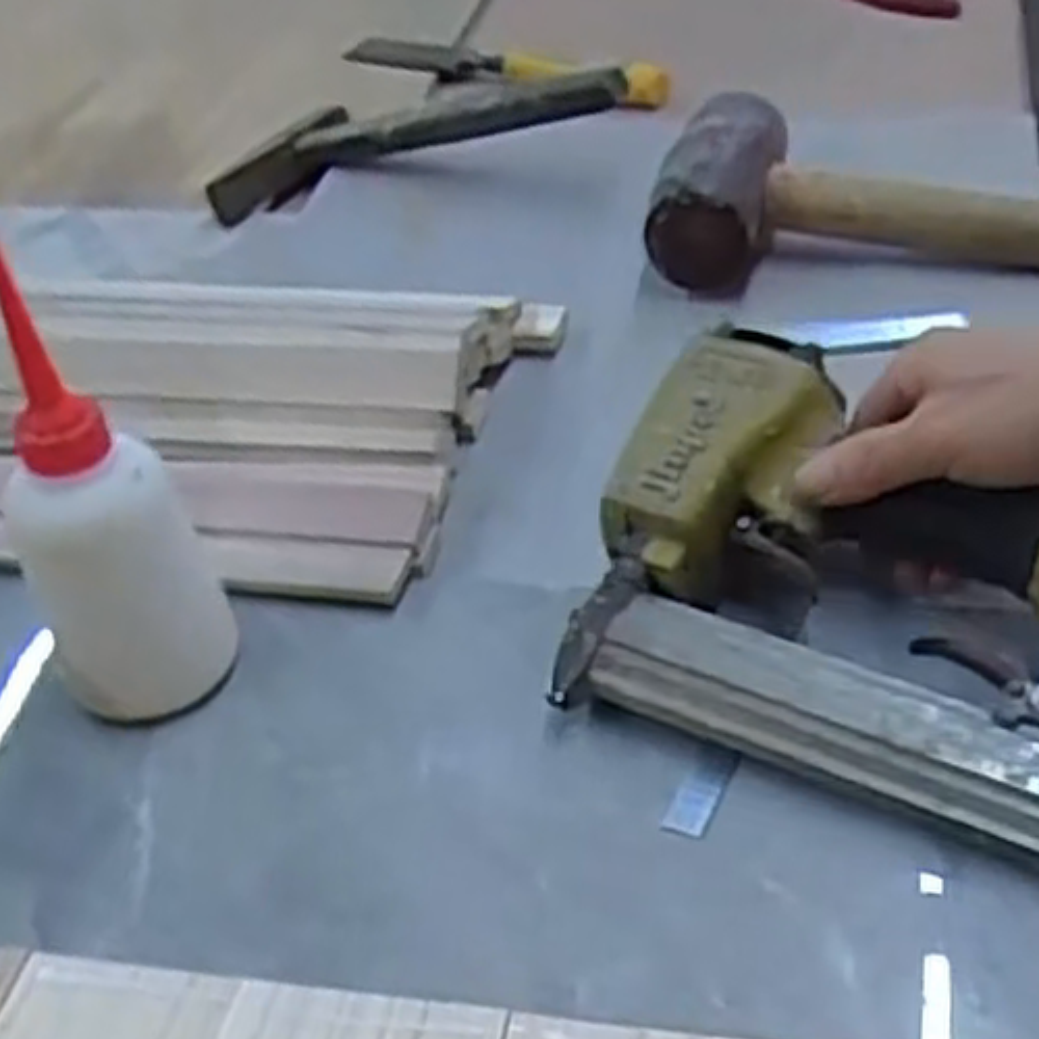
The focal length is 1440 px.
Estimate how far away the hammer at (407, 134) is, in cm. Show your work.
Edges: (205, 194), (657, 68)
True size parallel to the image plane ≈ 25.2 cm
Size in pixels = sqrt((657 - 205)^2 + (194 - 68)^2) = 469 px
Distance from the camera = focal length * true size / size in pixels = 1440 * 25.2 / 469 = 77.4 cm
